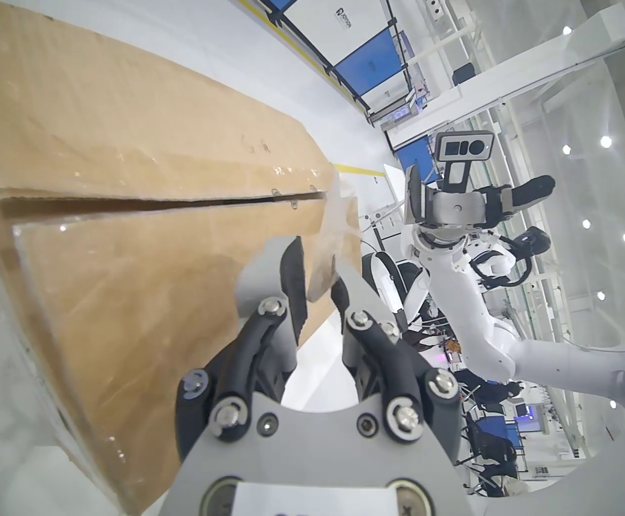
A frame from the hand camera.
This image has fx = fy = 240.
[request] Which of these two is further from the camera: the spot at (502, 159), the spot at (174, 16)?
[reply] The spot at (502, 159) is further.
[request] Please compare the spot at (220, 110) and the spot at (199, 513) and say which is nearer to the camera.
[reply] The spot at (199, 513) is nearer the lens.
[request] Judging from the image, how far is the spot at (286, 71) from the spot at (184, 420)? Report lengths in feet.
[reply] Straight line: 9.8 feet.
